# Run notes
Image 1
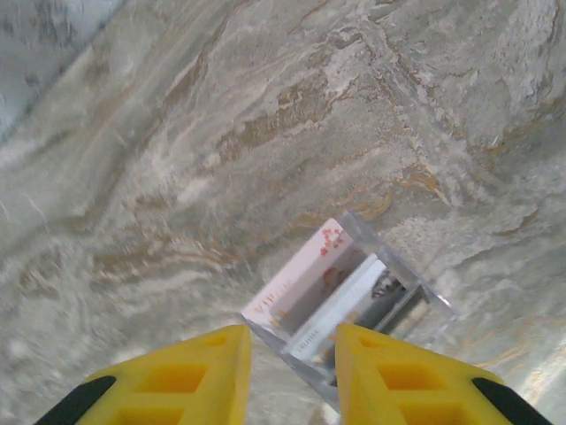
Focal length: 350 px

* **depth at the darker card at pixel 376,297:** 240 mm
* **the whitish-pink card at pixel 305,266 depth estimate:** 228 mm
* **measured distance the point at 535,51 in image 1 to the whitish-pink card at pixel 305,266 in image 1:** 270 mm
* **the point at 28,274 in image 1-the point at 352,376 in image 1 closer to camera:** The point at 352,376 in image 1
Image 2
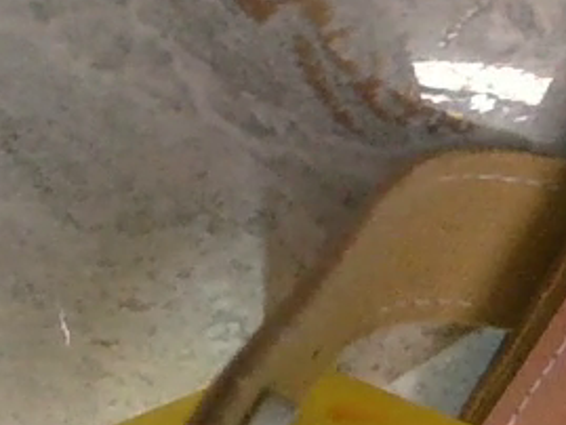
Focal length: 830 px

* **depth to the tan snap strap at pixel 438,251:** 80 mm
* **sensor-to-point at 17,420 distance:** 93 mm
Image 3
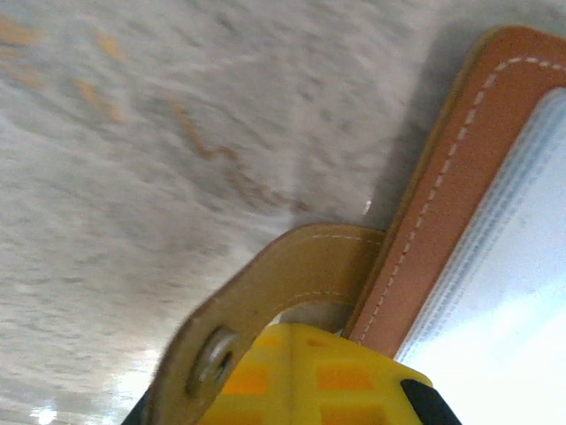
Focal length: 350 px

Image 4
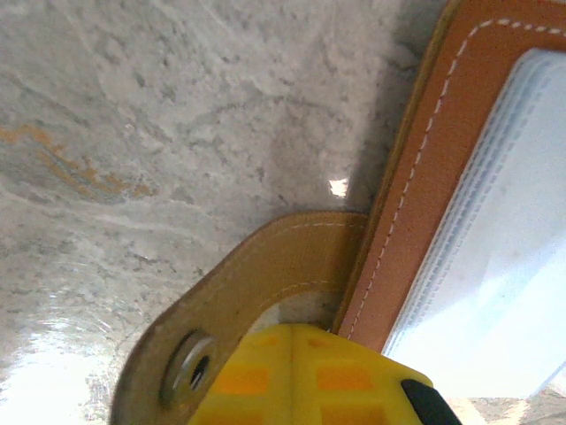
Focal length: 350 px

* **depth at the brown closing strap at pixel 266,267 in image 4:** 67 mm
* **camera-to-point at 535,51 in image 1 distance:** 291 mm
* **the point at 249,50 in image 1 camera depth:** 330 mm
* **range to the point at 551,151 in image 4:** 61 mm
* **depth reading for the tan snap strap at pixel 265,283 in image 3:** 70 mm
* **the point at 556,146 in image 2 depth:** 77 mm
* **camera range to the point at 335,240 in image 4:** 72 mm
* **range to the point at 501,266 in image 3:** 81 mm
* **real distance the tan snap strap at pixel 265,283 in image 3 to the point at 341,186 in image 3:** 25 mm
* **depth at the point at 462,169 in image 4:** 61 mm
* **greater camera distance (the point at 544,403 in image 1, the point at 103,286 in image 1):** The point at 103,286 in image 1
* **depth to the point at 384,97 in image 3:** 61 mm
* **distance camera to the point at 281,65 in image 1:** 323 mm
